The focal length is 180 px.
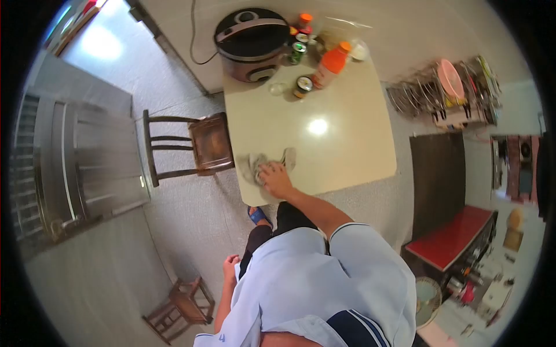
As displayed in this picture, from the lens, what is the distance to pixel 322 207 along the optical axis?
0.47 meters

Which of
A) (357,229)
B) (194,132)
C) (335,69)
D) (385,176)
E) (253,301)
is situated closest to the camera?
(253,301)

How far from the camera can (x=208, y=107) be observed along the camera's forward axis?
114.1 cm

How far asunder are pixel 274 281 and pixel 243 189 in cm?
45.0

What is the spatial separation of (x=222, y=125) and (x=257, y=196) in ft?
1.64

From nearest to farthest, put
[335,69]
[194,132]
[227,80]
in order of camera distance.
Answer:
[335,69]
[227,80]
[194,132]

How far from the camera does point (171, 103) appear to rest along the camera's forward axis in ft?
3.63

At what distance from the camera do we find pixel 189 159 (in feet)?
3.82

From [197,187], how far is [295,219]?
31.12 inches

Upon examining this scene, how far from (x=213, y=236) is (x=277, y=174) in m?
0.90

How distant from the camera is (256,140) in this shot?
0.68m

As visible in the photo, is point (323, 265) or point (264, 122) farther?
point (264, 122)

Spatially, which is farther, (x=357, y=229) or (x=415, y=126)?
(x=415, y=126)

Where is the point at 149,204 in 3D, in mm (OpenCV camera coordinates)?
(-1022, 223, 1114)

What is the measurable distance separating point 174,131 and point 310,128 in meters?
1.00

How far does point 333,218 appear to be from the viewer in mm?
436

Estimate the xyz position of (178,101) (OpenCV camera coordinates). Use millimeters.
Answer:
(-775, -577, 1105)

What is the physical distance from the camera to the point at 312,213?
49.0 centimetres

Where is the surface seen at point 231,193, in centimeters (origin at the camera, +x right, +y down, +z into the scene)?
(-34.7, 11.9, 124.3)

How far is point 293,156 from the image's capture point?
0.70m

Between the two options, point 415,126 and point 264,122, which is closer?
point 264,122

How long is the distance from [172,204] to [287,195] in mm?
1057

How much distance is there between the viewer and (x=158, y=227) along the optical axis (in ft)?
3.75
